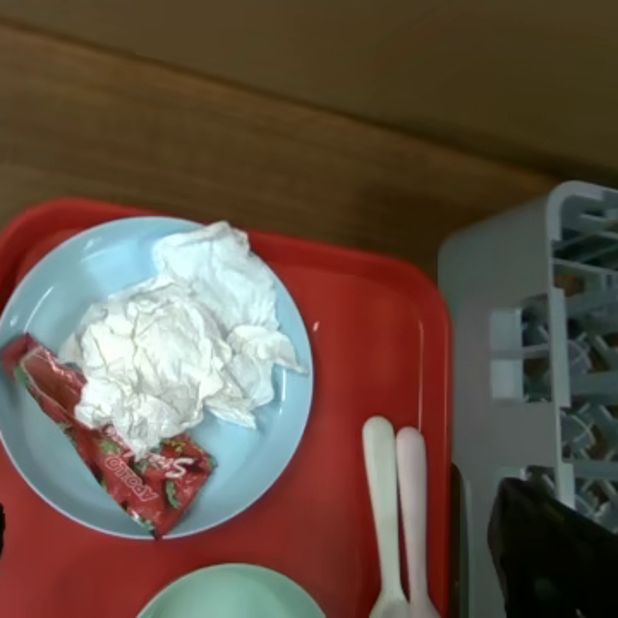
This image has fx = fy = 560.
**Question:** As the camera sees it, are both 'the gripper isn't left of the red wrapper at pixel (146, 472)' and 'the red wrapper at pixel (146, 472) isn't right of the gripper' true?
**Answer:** yes

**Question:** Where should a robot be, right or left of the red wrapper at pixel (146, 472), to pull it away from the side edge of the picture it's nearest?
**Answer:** right

